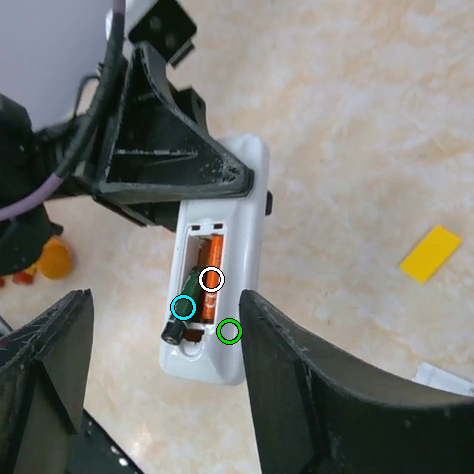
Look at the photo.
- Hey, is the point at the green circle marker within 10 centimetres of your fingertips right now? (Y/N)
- Y.
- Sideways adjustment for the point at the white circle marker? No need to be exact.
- Compared with the fingertips, the point at the white circle marker sits off to the side by 2 centimetres to the right.
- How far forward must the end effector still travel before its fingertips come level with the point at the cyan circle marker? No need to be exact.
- Depth-wise, along the approach, the point at the cyan circle marker lies in front of the fingers by 3 centimetres.
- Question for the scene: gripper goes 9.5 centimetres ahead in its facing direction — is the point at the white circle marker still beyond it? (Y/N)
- N.
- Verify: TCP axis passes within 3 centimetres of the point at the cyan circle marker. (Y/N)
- N.
